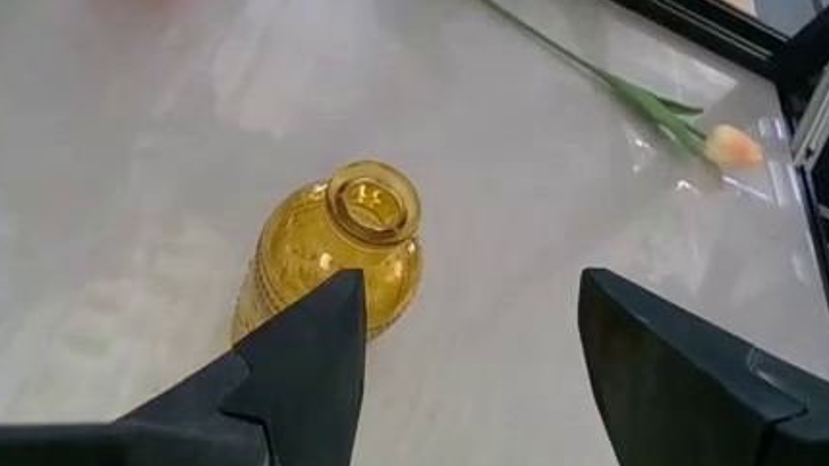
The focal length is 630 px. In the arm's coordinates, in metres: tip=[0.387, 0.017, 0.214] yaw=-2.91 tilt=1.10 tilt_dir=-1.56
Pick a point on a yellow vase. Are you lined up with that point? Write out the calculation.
Yellow vase: pixel (343, 225)
Going straight down, the gripper lands: below the picture
Offset right in the picture ≈ -0.004 m
Offset up in the picture ≈ 0.074 m
Picture right, in the arm's axes = (cos(yaw), sin(yaw)) = (cos(-2.91), sin(-2.91)) = (-0.973, -0.230)
Picture up, in the arm's axes = (-sin(yaw), cos(yaw)) = (0.230, -0.973)
Move = offset right × picture right + offset up × picture up = -0.004 × (-0.973, -0.230) + 0.074 × (0.230, -0.973) = (0.021, -0.071) m
New position = tip + move = (0.387, 0.017) + (0.021, -0.071) = (0.408, -0.054) m
Distance to move = √(0.021² + (-0.071)²) = 0.074 m
Lined up (within 0.02 m)? 0.074 ≥ 0.02, so no
